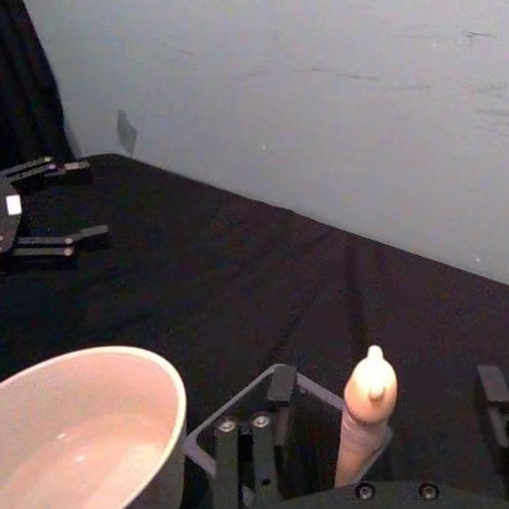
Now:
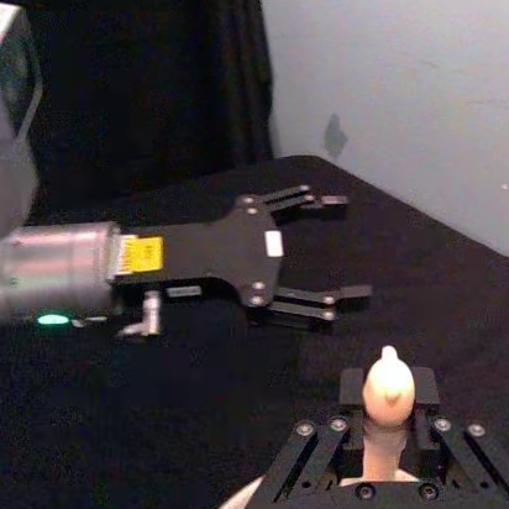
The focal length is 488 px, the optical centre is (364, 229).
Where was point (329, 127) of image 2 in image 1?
[119, 124]
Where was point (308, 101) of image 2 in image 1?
[94, 102]
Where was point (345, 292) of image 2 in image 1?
[84, 233]
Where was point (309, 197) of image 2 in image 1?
[52, 166]
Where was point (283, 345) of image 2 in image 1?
[68, 310]
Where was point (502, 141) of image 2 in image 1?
[252, 109]
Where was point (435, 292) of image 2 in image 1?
[213, 244]
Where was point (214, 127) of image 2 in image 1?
out of view
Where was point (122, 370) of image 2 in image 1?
out of view
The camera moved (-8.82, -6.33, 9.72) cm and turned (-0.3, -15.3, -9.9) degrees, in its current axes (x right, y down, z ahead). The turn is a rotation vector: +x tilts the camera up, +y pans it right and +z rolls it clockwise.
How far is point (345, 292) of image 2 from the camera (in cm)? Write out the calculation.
Same point in image 1: (84, 233)
Lens distortion: small
Without the rotation = (84, 233) rotated by (0.3, 15.3, 9.9) degrees = (240, 197)
Disparity in x = 240 − 345 = -105 px
Pixels from centre = 240 − 364 = -124 px
Depth = (focal length × move right − pixels from centre × move ahead) ÷ disparity = (488 × (-8.82) − (-124) × 9.72) ÷ (-105) = (-4304.16 − (-1205.28)) ÷ (-105) = -3098.88 ÷ (-105) = 29.5 cm
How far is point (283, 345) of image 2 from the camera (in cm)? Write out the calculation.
Same point in image 1: (68, 310)
Lens distortion: small
Without the rotation = (68, 310) rotated by (0.3, 15.3, 9.9) degrees = (216, 263)
Disparity in y = 263 − 345 = -82 px
Pixels from centre = 263 − 229 = 34 px
Depth = (focal length × move down − pixels from centre × move ahead) ÷ disparity = (488 × (-6.33) − 34 × 9.72) ÷ (-82) = (-3089.04 − 330.48) ÷ (-82) = -3419.52 ÷ (-82) = 41.7 cm
